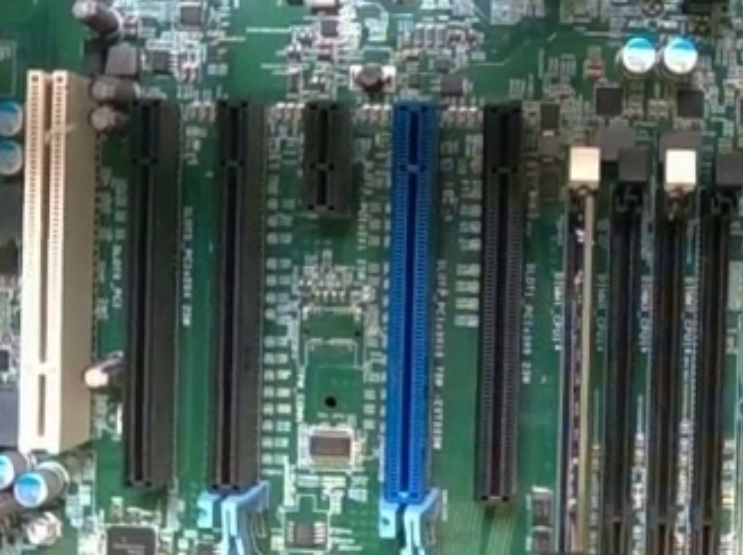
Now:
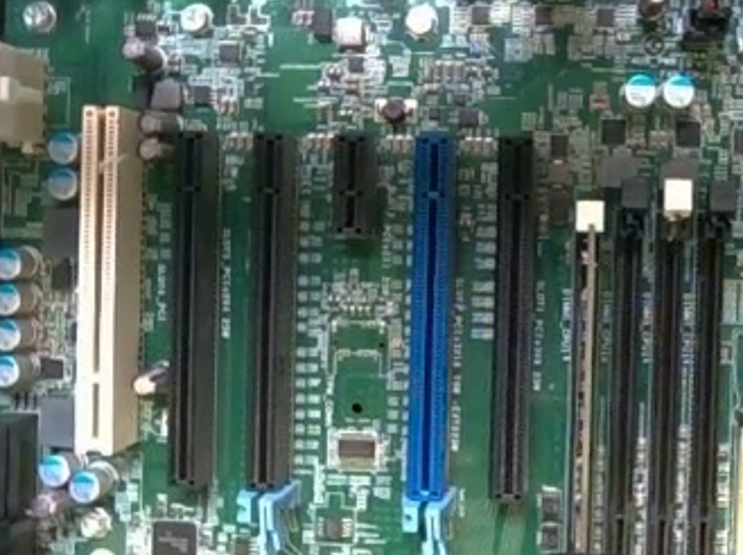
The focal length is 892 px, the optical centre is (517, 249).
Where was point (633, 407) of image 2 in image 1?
[631, 400]
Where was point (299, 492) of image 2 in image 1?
[267, 494]
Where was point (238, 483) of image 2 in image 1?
[199, 485]
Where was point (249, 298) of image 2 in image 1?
[212, 282]
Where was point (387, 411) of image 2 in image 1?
[363, 406]
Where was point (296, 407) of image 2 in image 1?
[264, 401]
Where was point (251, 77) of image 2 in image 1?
[215, 42]
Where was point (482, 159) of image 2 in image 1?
[466, 130]
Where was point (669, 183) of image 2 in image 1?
[671, 155]
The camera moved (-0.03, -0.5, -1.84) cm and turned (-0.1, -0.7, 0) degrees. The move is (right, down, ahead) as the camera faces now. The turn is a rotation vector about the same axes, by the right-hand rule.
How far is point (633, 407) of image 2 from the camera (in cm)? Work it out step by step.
Same point in image 1: (631, 400)
Lens distortion: small
Corrected for the turn = (631, 400) rotated by (0.1, 0.7, 0) degrees = (642, 399)
Shift in x = 642 − 633 = 9 px, too small to triangulate
Depth by eye ≈ 22.5 cm
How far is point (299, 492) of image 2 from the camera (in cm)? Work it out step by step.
Same point in image 1: (267, 494)
Lens distortion: small
Corrected for the turn = (267, 494) rotated by (0.1, 0.7, 0) degrees = (279, 492)
Shift in x = 279 − 299 = -20 px
Pixels from centre = 279 − 517 = -238 px
Depth = (focal length × move right − pixels from centre × move ahead) ÷ shift = (892 × (-0.03) − (-238) × (-1.84)) ÷ (-20) = (-26.76 − 437.92) ÷ (-20) = -464.68 ÷ (-20) = 23.2 cm
